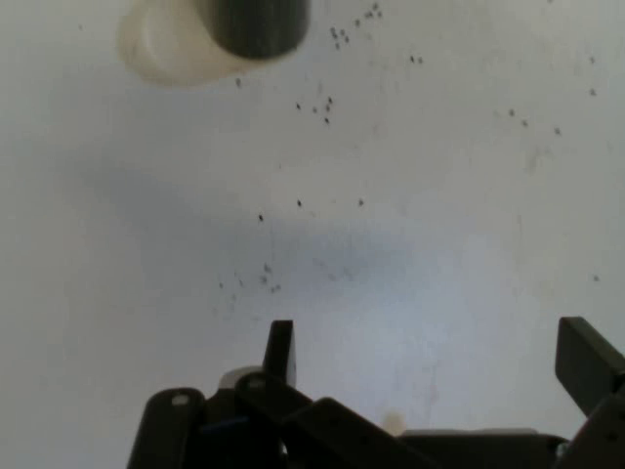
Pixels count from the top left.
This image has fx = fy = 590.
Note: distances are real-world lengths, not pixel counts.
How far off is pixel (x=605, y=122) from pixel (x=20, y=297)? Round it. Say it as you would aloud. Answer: Thirty-five centimetres
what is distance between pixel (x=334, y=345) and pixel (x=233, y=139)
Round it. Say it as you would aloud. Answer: Thirteen centimetres
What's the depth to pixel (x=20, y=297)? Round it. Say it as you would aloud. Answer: Thirty-two centimetres
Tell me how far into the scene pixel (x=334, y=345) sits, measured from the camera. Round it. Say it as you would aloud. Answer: Thirty-two centimetres
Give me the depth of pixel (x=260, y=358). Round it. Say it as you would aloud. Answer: Thirty-one centimetres
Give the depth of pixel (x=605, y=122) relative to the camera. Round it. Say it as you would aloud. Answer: Thirty-seven centimetres
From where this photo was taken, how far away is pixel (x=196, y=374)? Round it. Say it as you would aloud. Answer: Thirty-one centimetres
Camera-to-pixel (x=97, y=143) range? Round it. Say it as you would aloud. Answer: Thirty-four centimetres
